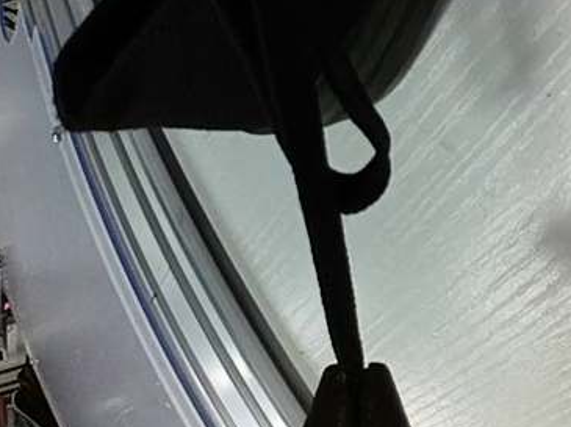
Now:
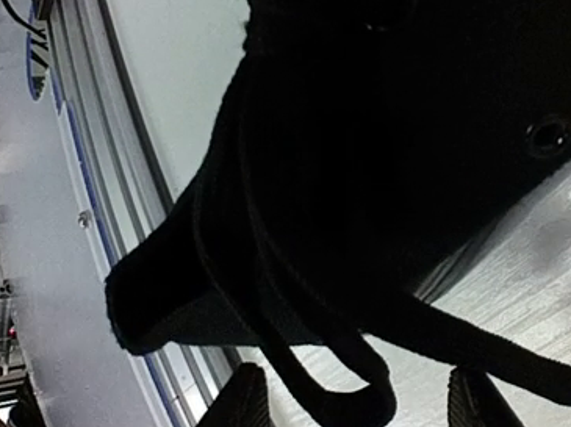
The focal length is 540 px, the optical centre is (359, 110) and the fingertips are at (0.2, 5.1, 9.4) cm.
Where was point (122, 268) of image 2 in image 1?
[71, 44]
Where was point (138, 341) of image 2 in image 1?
[81, 115]
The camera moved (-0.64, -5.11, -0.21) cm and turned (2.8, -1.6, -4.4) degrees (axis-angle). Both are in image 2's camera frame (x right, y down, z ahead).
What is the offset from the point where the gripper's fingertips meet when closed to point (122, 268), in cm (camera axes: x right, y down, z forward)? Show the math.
Same point in image 1: (71, 44)
Lens distortion: too large to triangulate
Estimated depth ~ 11.3 cm
Right of the camera ~ -5.5 cm
Down from the camera ~ 3.6 cm
Offset = (right, down, depth) - fingertips = (-5.5, 3.6, 11.3) - (0.2, 5.1, 9.4) = (-5.7, -1.5, 1.9) cm
If I closed now, would that point be between the fingertips? no
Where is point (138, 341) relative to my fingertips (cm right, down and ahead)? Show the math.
Same point in image 1: (81, 115)
Lens distortion: too large to triangulate
Estimated depth ~ 10.6 cm
Right of the camera ~ -4.9 cm
Down from the camera ~ 5.2 cm
Offset = (right, down, depth) - fingertips = (-4.9, 5.2, 10.6) - (0.2, 5.1, 9.4) = (-5.1, 0.1, 1.2) cm
If I closed now, would that point be between the fingertips? no
